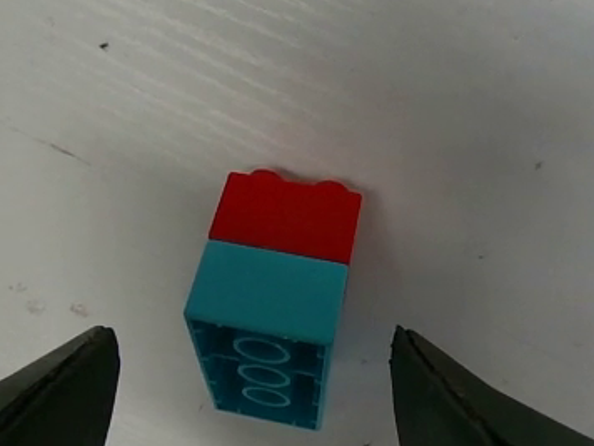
Q1. Should the robot shift its gripper right or left to close the space between the gripper and the small red plastic lego brick at x=307, y=219?
A1. right

Q2. To place the small red plastic lego brick at x=307, y=219 at the small teal brick at x=264, y=308, would a person move it down or up in the picture?
A2. down

Q3. After the gripper moves 5 cm in its pointing direction, are the fingertips beyond the point level with the small red plastic lego brick at x=307, y=219? (yes/no)
A3. yes

